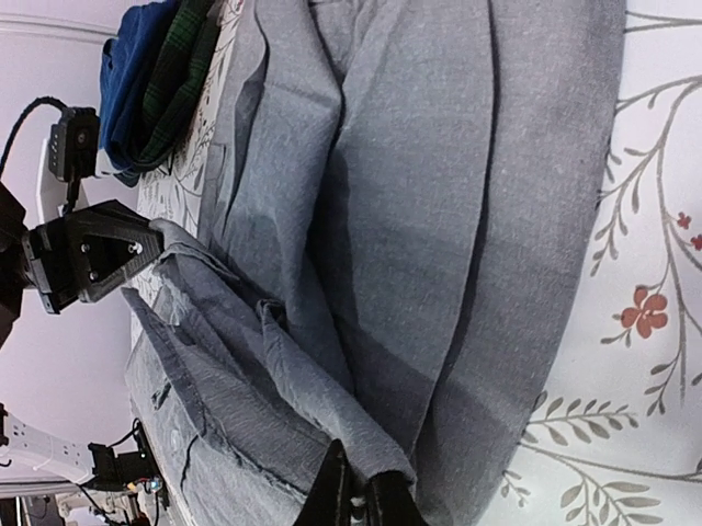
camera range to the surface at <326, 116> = 0.149 meters
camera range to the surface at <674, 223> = 0.070 meters
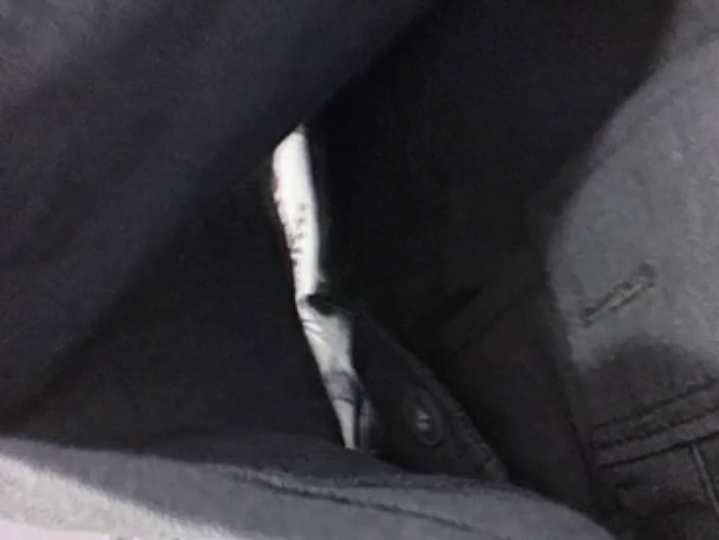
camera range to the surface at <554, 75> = 0.106 meters
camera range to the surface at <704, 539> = 0.091 meters
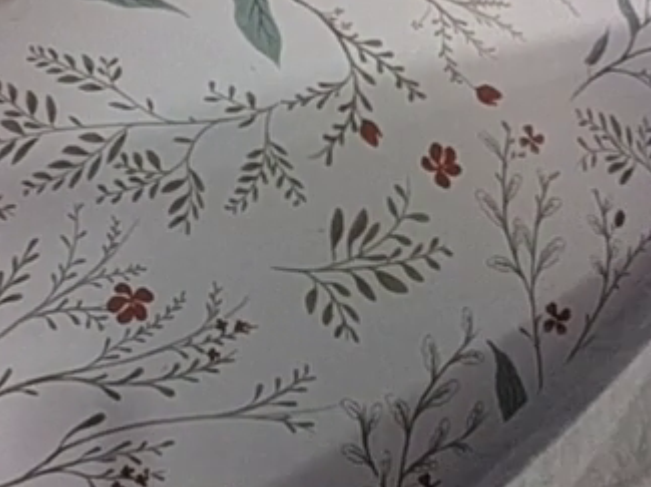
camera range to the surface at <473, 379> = 0.253 meters
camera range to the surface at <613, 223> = 0.282 meters
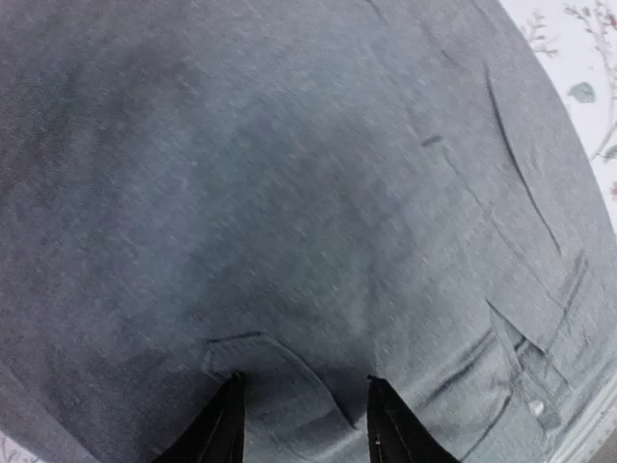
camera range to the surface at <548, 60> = 0.098 meters
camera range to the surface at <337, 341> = 0.102 meters
